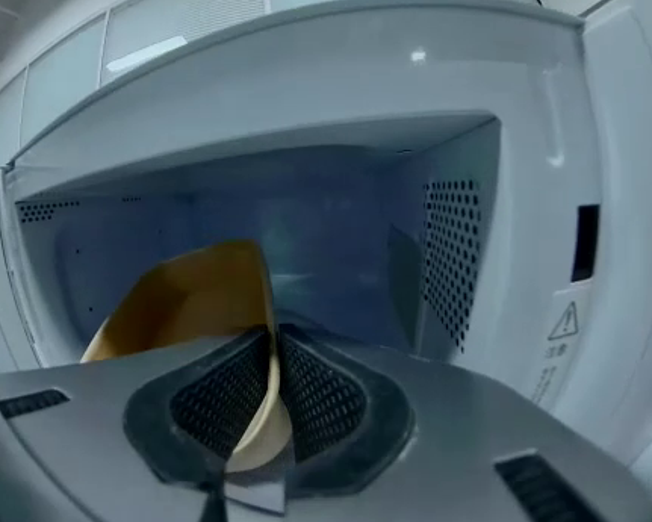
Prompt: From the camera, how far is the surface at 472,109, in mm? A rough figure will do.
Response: approximately 47 mm

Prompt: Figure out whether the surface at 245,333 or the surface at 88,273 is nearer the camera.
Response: the surface at 245,333

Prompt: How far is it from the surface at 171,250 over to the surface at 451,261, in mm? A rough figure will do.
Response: approximately 331 mm

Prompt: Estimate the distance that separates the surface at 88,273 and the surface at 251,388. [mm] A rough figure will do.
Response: approximately 216 mm

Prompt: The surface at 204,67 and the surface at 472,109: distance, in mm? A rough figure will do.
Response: approximately 75 mm

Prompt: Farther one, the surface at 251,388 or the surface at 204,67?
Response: the surface at 251,388

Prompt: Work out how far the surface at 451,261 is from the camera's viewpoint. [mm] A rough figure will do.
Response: approximately 94 mm

